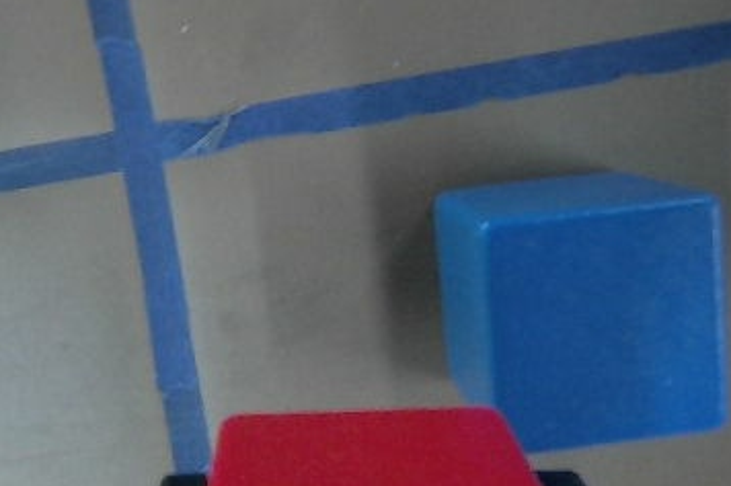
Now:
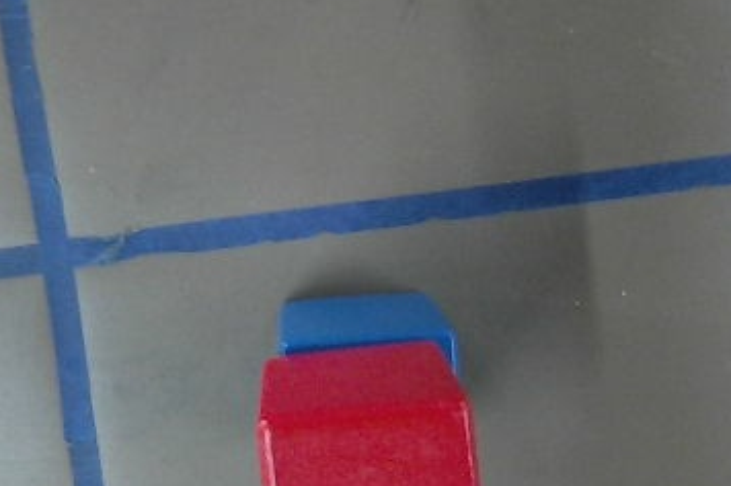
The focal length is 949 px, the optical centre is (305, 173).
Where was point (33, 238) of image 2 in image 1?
[109, 124]
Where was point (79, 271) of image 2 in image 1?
[170, 165]
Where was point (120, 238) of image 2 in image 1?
[223, 119]
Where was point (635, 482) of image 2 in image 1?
out of view
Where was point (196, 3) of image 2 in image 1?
out of view
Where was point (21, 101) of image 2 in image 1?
out of view
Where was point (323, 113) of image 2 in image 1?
out of view
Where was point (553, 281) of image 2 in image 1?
out of view
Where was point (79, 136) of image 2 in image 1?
out of view
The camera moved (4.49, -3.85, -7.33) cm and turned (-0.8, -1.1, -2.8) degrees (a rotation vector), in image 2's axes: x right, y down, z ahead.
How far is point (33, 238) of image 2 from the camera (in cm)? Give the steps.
Same point in image 1: (109, 124)
Lens distortion: small
With the camera's turn undone = (109, 124) rotated by (0.8, 1.1, 2.8) degrees = (131, 102)
Parallax in y = 102 − 238 = -136 px
Pixels from centre = 102 − 173 = -71 px
Depth = (focal length × move down − pixels from centre × move ahead) ÷ parallax = (949 × (-3.85) − (-71) × (-7.33)) ÷ (-136) = (-3653.65 − 520.43) ÷ (-136) = -4174.08 ÷ (-136) = 30.7 cm
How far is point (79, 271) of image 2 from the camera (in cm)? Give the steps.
Same point in image 1: (170, 165)
Lens distortion: small
With the camera's turn undone = (170, 165) rotated by (0.8, 1.1, 2.8) degrees = (189, 146)
Parallax in y = 146 − 271 = -125 px
Pixels from centre = 146 − 173 = -27 px
Depth = (focal length × move down − pixels from centre × move ahead) ÷ parallax = (949 × (-3.85) − (-27) × (-7.33)) ÷ (-125) = (-3653.65 − 197.91) ÷ (-125) = -3851.56 ÷ (-125) = 30.8 cm
